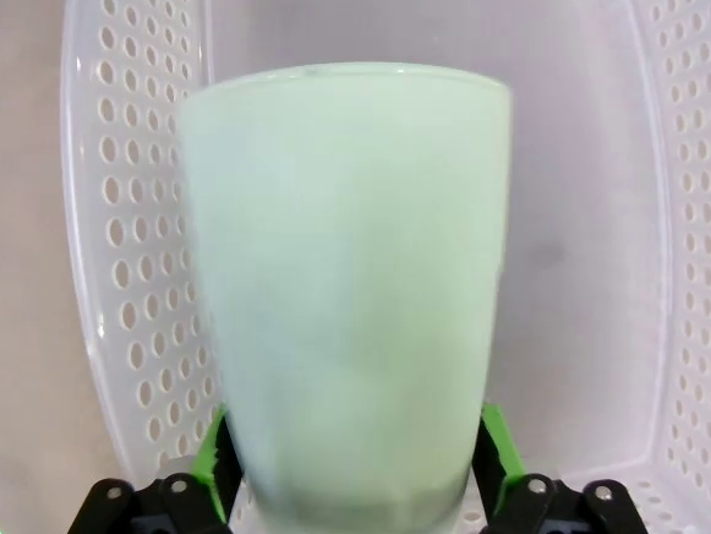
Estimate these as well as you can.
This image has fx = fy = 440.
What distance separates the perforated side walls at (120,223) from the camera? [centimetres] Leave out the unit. 11.9
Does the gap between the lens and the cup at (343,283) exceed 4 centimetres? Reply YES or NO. YES.
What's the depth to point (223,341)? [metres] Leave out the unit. 0.092
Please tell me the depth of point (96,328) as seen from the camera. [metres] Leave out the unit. 0.108
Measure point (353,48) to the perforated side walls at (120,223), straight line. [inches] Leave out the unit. 4.7
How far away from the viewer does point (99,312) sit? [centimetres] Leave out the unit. 10.9
